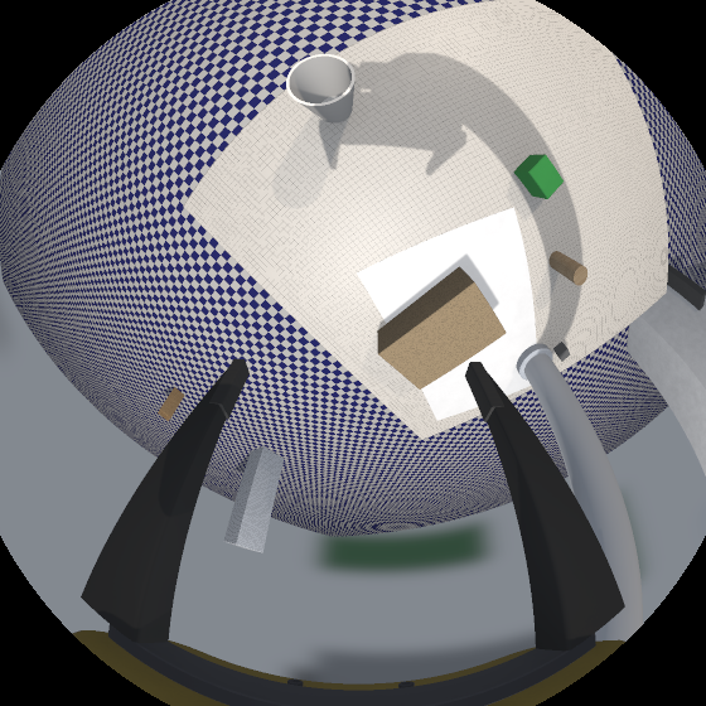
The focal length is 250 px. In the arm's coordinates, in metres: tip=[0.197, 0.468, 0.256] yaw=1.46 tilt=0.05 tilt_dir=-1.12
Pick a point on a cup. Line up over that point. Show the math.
Cup: pixel (323, 86)
Where the gripper would land: (366, 238)
Error right in the picture ≈ -0.052 m
Error up in the picture ≈ 0.219 m
Picture right, in the arm's axes = (cos(yaw), sin(yaw)) = (cos(1.46), sin(1.46)) = (0.111, 0.994)
Picture up, in the arm's axes = (-sin(yaw), cos(yaw)) = (-0.994, 0.111)
Move = error right · picture right + error up · picture up = -0.052 · (0.111, 0.994) + 0.219 · (-0.994, 0.111) = (-0.223, -0.027) m
New position = tip + move = (0.197, 0.468) + (-0.223, -0.027) = (-0.026, 0.441) m
Distance to move = √((-0.223)² + (-0.027)²) = 0.225 m
Already lined up (within 0.02 m)? 0.225 ≥ 0.02, so no
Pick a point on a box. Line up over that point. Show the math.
Box: pixel (439, 330)
Where the gripper would land: (366, 238)
Error right in the picture ≈ 0.110 m
Error up in the picture ≈ -0.112 m
Picture right, in the arm's axes = (cos(yaw), sin(yaw)) = (cos(1.46), sin(1.46)) = (0.111, 0.994)
Picture up, in the arm's axes = (-sin(yaw), cos(yaw)) = (-0.994, 0.111)
Move = error right · picture right + error up · picture up = 0.110 · (0.111, 0.994) + (-0.112) · (-0.994, 0.111) = (0.124, 0.097) m
New position = tip + move = (0.197, 0.468) + (0.124, 0.097) = (0.321, 0.565) m
Distance to move = √(0.124² + 0.097²) = 0.157 m
Already lined up (within 0.02 m)? 0.157 ≥ 0.02, so no
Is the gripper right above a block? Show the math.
Block: pixel (538, 175)
Where the gripper would land: (366, 238)
Error right in the picture ≈ 0.231 m
Error up in the picture ≈ 0.137 m
Picture right, in the arm's axes = (cos(yaw), sin(yaw)) = (cos(1.46), sin(1.46)) = (0.111, 0.994)
Picture up, in the arm's axes = (-sin(yaw), cos(yaw)) = (-0.994, 0.111)
Move = error right · picture right + error up · picture up = 0.231 · (0.111, 0.994) + 0.137 · (-0.994, 0.111) = (-0.111, 0.245) m
New position = tip + move = (0.197, 0.468) + (-0.111, 0.245) = (0.086, 0.713) m
Distance to move = √((-0.111)² + 0.245²) = 0.269 m
Lined up (within 0.02 m)? 0.269 ≥ 0.02, so no
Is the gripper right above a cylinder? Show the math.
Cylinder: pixel (569, 267)
Where the gripper would land: (366, 238)
Error right in the picture ≈ 0.319 m
Error up in the picture ≈ 0.017 m (measured parallel to the ground, though from here the point appears below the landing spot)
Picture right, in the arm's axes = (cos(yaw), sin(yaw)) = (cos(1.46), sin(1.46)) = (0.111, 0.994)
Picture up, in the arm's axes = (-sin(yaw), cos(yaw)) = (-0.994, 0.111)
Move = error right · picture right + error up · picture up = 0.319 · (0.111, 0.994) + 0.017 · (-0.994, 0.111) = (0.019, 0.319) m
New position = tip + move = (0.197, 0.468) + (0.019, 0.319) = (0.216, 0.787) m
Distance to move = √(0.019² + 0.319²) = 0.320 m
Lined up (within 0.02 m)? 0.320 ≥ 0.02, so no
